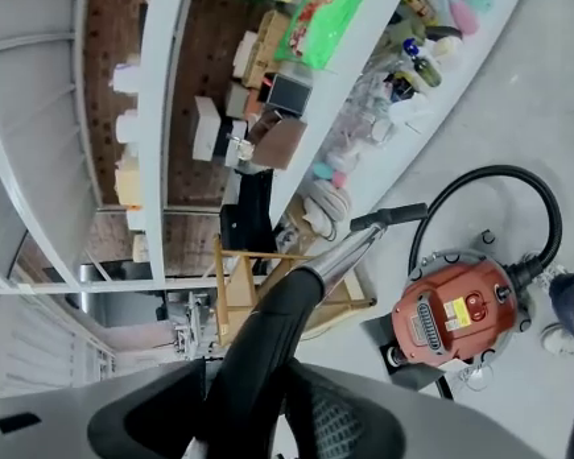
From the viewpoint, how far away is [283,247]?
3.442ft

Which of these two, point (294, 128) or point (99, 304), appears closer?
point (294, 128)

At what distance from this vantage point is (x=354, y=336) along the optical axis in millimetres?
1031

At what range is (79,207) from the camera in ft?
2.192

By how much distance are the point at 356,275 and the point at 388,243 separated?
24.4 cm

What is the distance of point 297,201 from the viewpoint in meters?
1.162

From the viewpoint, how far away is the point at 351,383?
0.072 metres

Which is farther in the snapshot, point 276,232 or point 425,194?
point 276,232

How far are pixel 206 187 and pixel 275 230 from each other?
56.1 cm

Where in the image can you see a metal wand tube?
[347,260]

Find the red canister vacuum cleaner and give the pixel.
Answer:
(458, 311)

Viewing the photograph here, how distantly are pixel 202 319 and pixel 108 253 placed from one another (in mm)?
1133

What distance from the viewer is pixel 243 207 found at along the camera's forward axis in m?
0.861

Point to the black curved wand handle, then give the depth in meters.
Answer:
(255, 358), 0.088 meters

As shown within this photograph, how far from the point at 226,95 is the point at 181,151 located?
1.384 feet

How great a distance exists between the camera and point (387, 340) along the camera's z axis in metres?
0.532

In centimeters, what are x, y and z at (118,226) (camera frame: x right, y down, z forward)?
(-120.5, -7.0, 113.6)

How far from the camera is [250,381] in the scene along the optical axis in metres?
0.081

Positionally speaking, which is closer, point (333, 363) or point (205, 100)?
point (205, 100)

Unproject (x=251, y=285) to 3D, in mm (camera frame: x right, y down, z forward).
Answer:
(-127, 204, 696)
